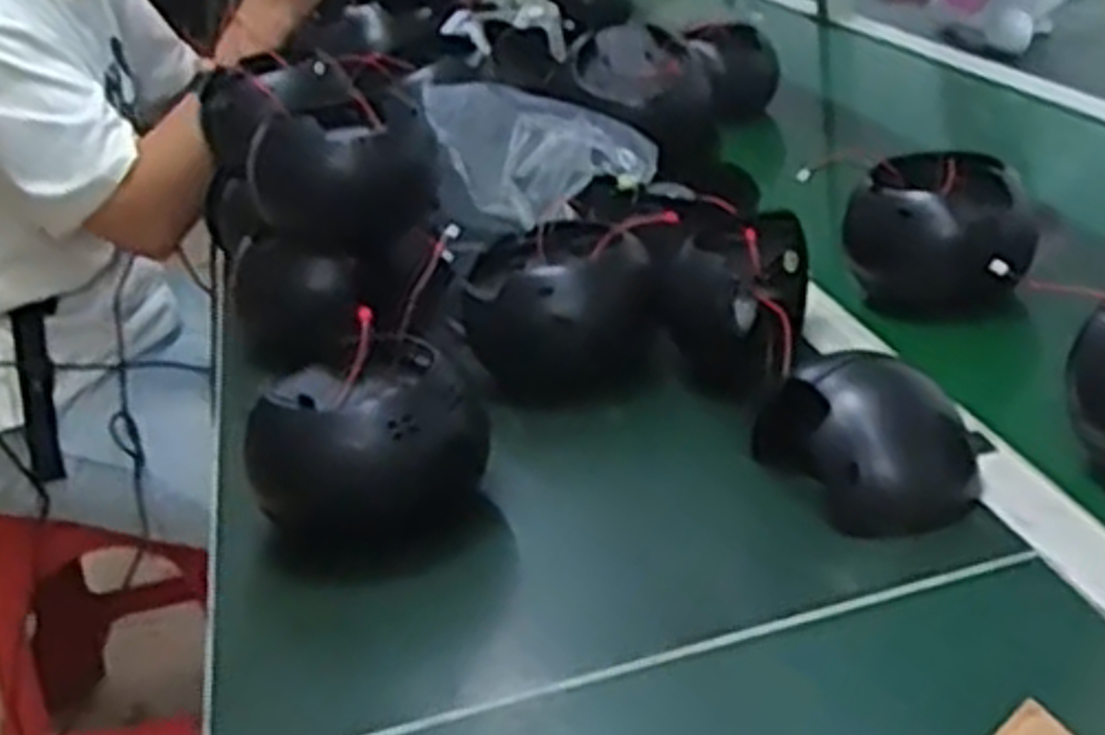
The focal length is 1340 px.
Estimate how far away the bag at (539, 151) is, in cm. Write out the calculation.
Edges: (441, 162), (657, 162)
True size: about 16.8 cm
Size in pixels = 657 - 441 = 216 px
Depth = focal length * true size / size in pixels = 1340 * 16.8 / 216 = 104.2 cm
